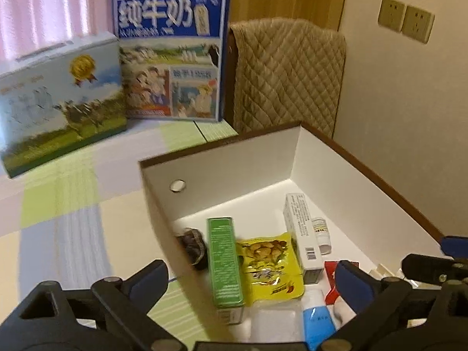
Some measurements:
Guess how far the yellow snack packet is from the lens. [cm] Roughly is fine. 34
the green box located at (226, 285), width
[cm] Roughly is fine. 3
